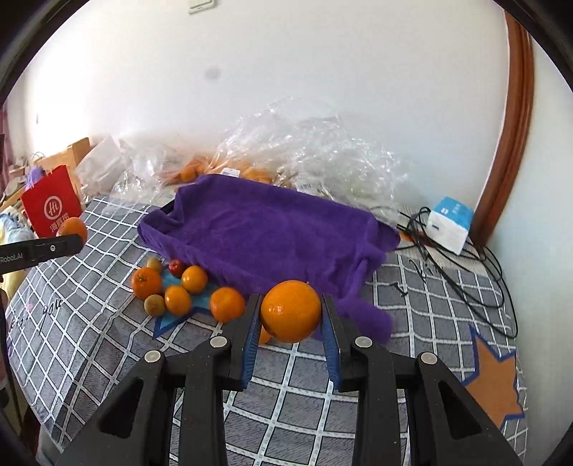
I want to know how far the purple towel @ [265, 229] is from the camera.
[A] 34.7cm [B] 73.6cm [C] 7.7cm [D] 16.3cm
A
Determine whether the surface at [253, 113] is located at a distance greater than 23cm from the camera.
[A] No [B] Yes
B
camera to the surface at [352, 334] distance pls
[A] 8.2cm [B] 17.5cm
A
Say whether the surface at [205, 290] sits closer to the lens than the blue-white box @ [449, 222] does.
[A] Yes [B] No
A
